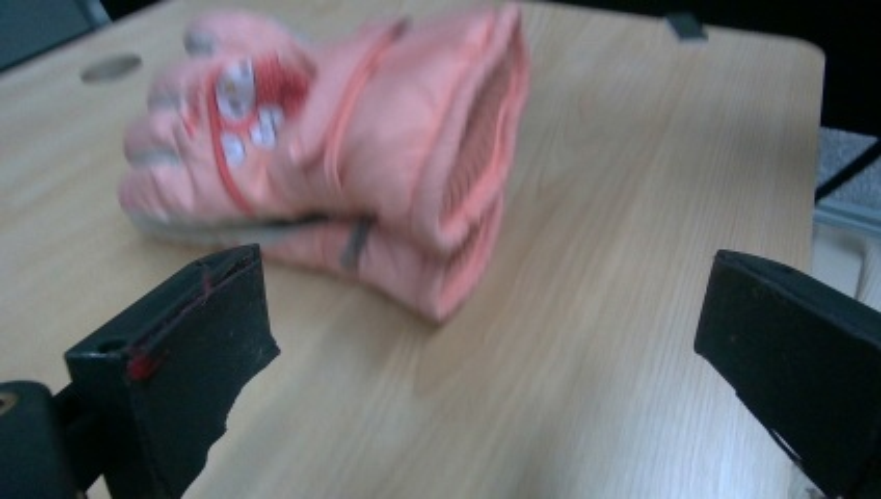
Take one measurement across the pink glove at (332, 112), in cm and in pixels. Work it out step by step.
Real size ≈ 16.1 cm
Edges: (152, 91), (513, 135)
Size in the image = sqrt((513 - 152)^2 + (135 - 91)^2) = 364 px
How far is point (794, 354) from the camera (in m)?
0.069
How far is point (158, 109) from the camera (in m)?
0.198
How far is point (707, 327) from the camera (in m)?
0.087
